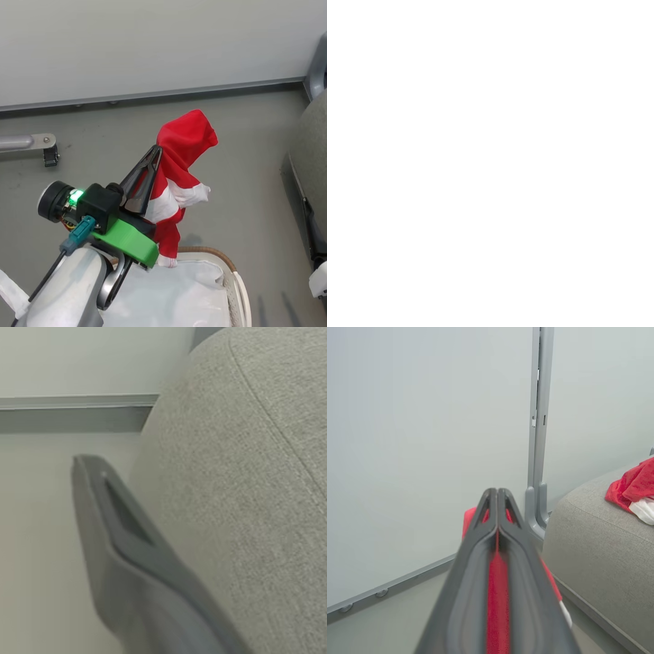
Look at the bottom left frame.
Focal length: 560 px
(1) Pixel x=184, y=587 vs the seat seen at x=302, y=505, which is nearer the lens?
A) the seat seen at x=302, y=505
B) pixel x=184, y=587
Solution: B)
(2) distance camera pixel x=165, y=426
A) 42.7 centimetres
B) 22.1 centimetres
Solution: A)
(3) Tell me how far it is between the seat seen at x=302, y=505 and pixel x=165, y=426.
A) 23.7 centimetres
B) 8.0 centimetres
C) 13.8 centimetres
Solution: C)
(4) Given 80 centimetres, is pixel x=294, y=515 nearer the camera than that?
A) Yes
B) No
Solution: A)
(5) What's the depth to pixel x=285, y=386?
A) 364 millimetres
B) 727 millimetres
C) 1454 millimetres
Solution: A)
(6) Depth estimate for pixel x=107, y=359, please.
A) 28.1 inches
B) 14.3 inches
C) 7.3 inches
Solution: A)
